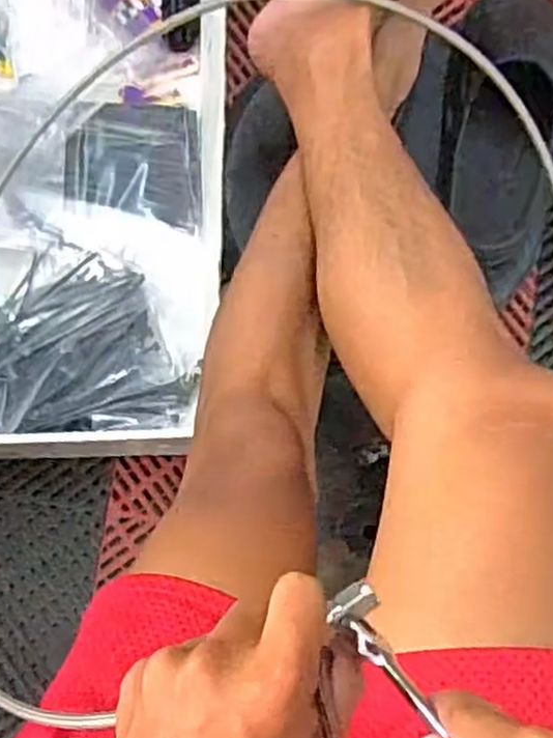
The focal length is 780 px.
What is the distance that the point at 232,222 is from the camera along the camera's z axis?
0.816 metres

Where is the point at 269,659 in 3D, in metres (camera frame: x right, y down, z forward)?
(-0.002, 0.096, 0.247)

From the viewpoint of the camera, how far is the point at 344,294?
56.7 cm

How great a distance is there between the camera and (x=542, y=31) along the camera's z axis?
837 millimetres

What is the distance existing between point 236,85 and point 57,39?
0.634ft

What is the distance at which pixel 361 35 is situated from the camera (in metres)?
0.663

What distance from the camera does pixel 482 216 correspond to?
82.0 centimetres

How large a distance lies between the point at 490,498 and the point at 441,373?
8.4 centimetres

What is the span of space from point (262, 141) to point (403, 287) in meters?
0.355

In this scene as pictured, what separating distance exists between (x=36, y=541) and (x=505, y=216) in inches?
22.09

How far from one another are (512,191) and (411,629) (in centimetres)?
50.3

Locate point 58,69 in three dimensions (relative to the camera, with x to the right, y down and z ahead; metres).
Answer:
(-0.232, -0.308, 0.833)

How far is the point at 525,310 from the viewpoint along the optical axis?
0.851m

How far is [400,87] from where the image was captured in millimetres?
747

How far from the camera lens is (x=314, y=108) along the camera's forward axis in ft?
2.162

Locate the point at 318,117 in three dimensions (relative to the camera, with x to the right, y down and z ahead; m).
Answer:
(0.028, -0.193, 0.651)

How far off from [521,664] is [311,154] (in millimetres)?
410

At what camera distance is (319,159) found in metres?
0.636
